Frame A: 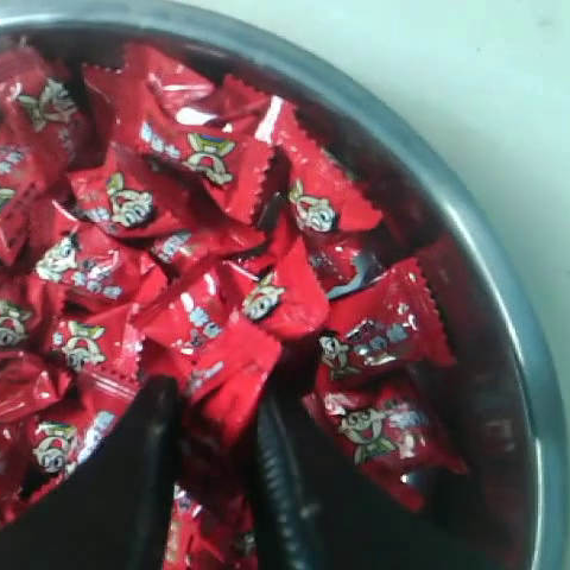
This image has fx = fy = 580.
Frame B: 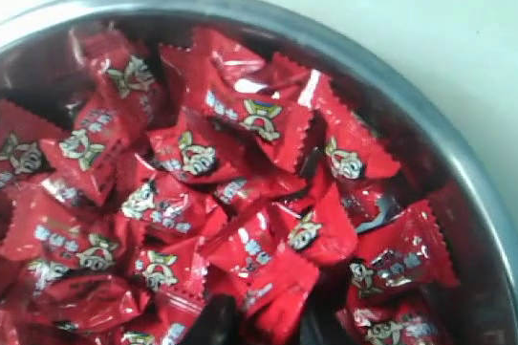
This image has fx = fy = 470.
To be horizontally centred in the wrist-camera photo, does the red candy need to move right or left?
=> left
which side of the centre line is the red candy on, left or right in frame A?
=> right
